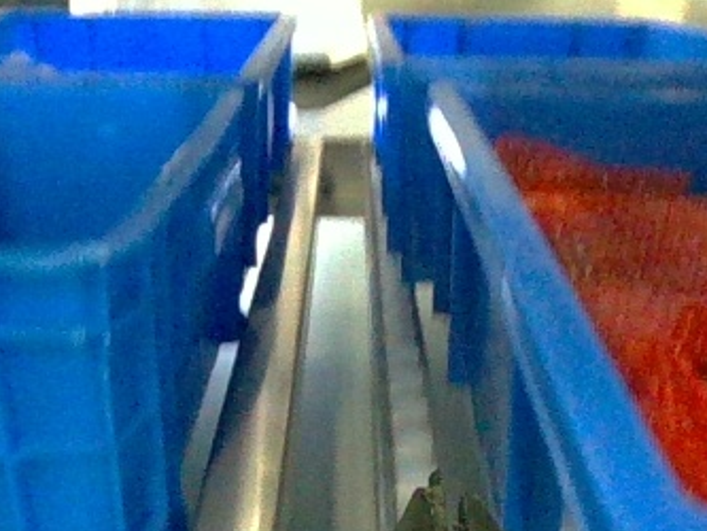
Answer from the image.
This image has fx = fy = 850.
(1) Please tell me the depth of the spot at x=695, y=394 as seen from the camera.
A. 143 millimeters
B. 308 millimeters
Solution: B
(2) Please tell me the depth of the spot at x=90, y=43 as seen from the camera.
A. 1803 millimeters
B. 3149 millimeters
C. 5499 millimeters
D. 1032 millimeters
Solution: D
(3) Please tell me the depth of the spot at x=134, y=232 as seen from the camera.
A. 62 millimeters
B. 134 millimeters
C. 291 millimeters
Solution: C
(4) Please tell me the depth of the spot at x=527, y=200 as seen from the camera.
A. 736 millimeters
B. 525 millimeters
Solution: B
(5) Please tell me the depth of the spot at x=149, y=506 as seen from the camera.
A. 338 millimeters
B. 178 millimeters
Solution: A
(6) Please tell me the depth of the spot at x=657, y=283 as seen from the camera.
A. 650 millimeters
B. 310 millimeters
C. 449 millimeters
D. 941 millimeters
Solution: C
